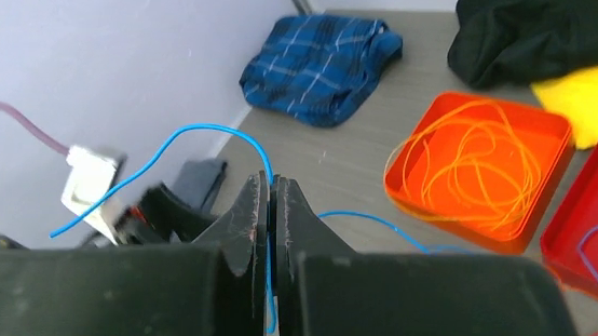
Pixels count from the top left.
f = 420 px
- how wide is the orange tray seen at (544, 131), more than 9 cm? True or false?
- True.
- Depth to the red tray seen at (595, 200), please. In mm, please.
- 493 mm.
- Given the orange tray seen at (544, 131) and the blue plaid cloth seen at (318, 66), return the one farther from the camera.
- The blue plaid cloth.
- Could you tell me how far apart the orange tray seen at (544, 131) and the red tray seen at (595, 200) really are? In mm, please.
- 109 mm.
